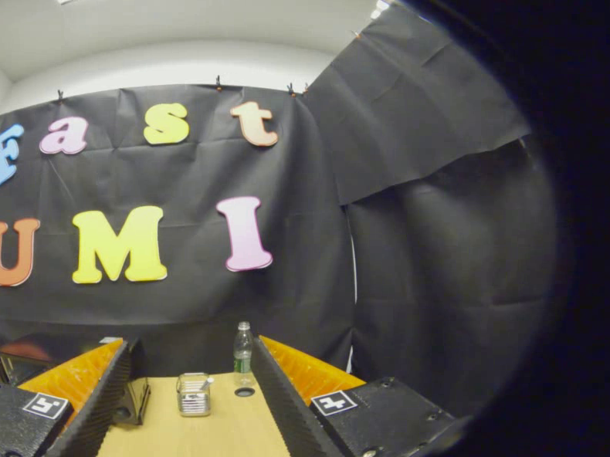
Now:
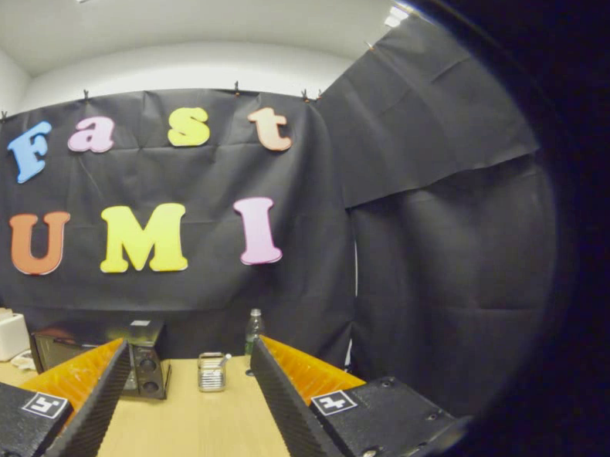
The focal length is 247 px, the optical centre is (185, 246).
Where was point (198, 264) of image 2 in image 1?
[178, 272]
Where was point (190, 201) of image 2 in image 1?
[168, 203]
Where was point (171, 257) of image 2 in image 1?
[149, 265]
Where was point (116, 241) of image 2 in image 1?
[89, 248]
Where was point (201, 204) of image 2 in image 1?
[180, 206]
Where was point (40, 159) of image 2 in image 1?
[11, 163]
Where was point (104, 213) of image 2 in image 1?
[76, 219]
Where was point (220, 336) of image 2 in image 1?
[205, 351]
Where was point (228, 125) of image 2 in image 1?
[209, 121]
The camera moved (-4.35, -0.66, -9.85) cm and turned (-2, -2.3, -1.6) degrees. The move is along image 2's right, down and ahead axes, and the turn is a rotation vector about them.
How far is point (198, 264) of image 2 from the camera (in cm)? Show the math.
Match in image 1: (178, 272)
Lens distortion: small
With the camera's turn undone = (178, 272) rotated by (2, 2.3, 1.6) degrees = (187, 263)
Shift in x = 187 - 198 = -11 px
Pixels from centre = 187 - 185 = 2 px
Depth = (focal length * move right - pixels from centre * move ahead) / shift = (247 * (-4.35) - 2 * (-9.85)) / (-11) = (-1074.45 - (-19.7)) / (-11) = -1054.75 / (-11) = 95.9 cm
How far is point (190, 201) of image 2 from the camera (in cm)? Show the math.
Match in image 1: (168, 203)
Lens distortion: too large to triangulate
Estimated depth ~ 100.6 cm
